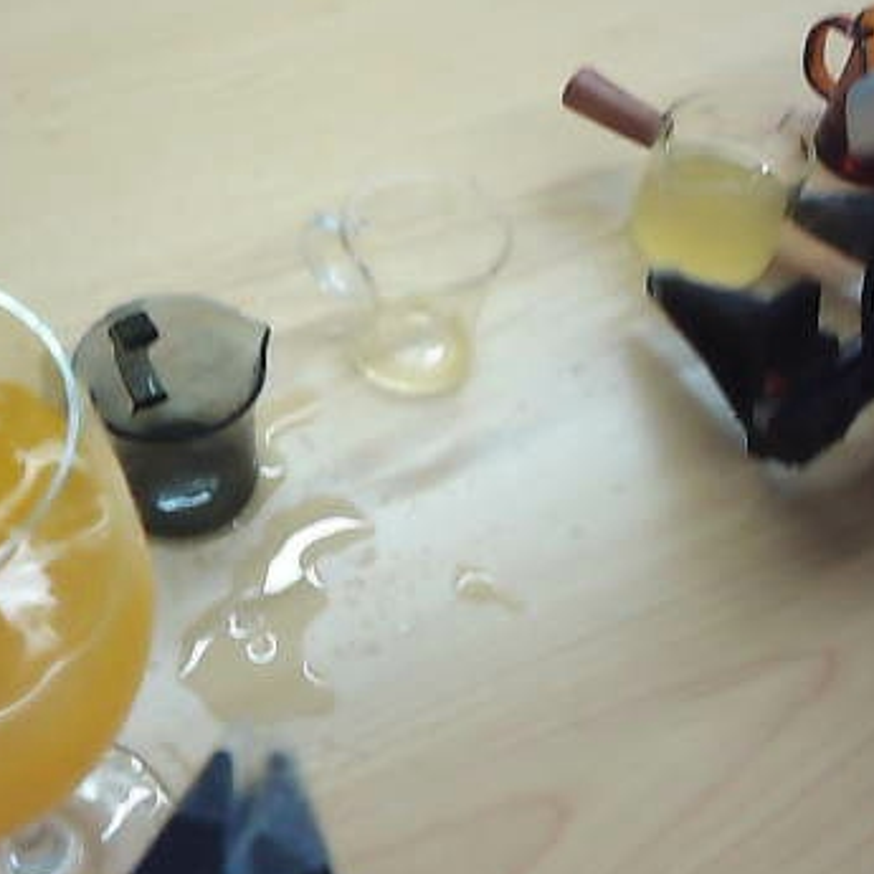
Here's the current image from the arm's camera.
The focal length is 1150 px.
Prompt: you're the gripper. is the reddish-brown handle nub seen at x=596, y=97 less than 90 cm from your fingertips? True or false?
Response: True

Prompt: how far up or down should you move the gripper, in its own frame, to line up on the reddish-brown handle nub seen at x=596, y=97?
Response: 6.4 cm down

